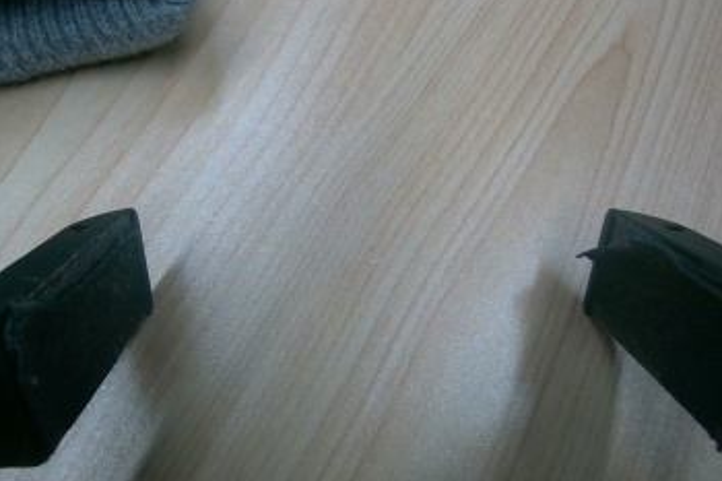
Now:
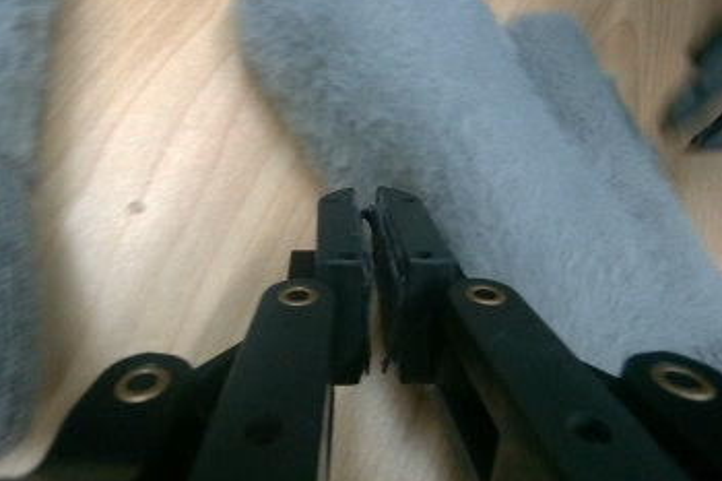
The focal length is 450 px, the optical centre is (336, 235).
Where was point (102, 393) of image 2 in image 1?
on the gripper
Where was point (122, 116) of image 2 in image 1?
out of view
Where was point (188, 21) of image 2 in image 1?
out of view
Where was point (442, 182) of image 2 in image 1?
out of view
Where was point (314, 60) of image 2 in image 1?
out of view
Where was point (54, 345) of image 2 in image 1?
[200, 15]
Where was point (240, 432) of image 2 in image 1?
on the gripper
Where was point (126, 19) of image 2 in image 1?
out of view
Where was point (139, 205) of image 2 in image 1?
out of view
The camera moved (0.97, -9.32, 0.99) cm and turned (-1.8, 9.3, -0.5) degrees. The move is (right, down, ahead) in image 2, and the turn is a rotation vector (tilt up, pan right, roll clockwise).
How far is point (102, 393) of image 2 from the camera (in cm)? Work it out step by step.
Same point in image 1: it moves with the camera, so can't triangulate
Depth by eye: about 5.6 cm
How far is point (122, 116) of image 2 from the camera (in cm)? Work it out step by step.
Same point in image 1: out of view, so can't triangulate
Depth by eye: about 13.2 cm
